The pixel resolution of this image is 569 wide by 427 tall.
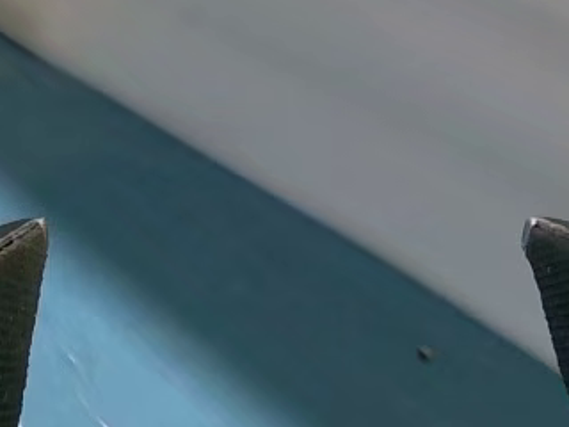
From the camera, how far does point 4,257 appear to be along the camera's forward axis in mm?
84

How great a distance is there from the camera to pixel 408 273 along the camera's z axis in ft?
1.52

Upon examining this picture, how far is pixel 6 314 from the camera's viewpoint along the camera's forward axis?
8.4cm

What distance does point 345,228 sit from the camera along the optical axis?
18.55 inches

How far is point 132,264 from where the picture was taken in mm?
401
